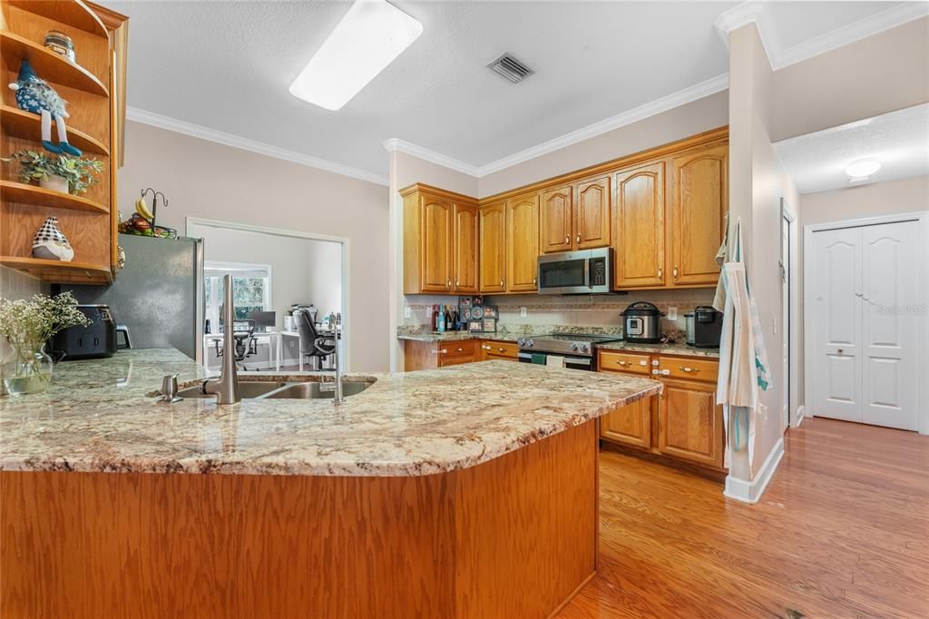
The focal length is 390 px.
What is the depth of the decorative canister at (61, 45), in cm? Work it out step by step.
Opposite edges: (44, 37), (76, 56)
True span ~ 14.2 cm
Apparent span = sqrt((76 - 44)**2 + (56 - 37)**2) = 37 px
Distance from the camera = focal length * true span / apparent span = 390 * 14.2 / 37 = 149.7 cm
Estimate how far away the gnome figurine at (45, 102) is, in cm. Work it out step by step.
Opposite edges: (20, 61), (81, 155)
True span ~ 40.3 cm
Apparent span = sqrt((81 - 20)**2 + (155 - 61)**2) = 112 px
Distance from the camera = focal length * true span / apparent span = 390 * 40.3 / 112 = 140.3 cm
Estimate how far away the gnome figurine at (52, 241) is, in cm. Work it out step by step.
Opposite edges: (52, 216), (52, 260)
True span ~ 17.1 cm
Apparent span = 260 - 216 = 44 px
Distance from the camera = focal length * true span / apparent span = 390 * 17.1 / 44 = 151.6 cm
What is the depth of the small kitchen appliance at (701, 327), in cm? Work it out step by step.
Opposite edges: (703, 305), (703, 348)
True span ~ 30.1 cm
Apparent span = 348 - 305 = 43 px
Distance from the camera = focal length * true span / apparent span = 390 * 30.1 / 43 = 273.0 cm
